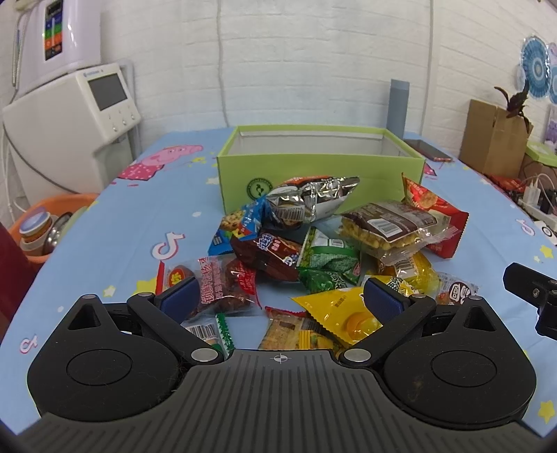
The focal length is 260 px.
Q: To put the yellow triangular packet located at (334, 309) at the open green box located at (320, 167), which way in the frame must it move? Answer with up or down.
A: up
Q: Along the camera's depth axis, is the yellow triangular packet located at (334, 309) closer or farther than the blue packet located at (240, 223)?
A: closer
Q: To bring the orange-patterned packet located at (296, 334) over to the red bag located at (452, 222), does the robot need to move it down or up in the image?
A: up
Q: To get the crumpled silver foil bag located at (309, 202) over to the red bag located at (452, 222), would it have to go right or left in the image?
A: right
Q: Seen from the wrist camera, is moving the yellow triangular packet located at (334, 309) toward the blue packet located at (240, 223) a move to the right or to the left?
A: left
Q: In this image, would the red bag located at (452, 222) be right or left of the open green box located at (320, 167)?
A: right
